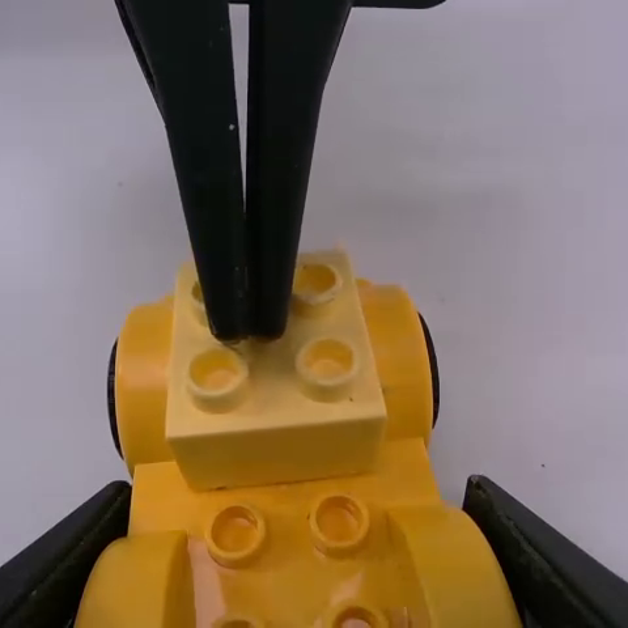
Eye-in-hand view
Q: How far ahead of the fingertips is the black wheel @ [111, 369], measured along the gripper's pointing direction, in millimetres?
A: It's 7 millimetres.
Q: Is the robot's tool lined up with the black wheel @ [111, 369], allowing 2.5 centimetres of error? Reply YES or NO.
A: NO
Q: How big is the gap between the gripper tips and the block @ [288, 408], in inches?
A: It measures 1.3 inches.
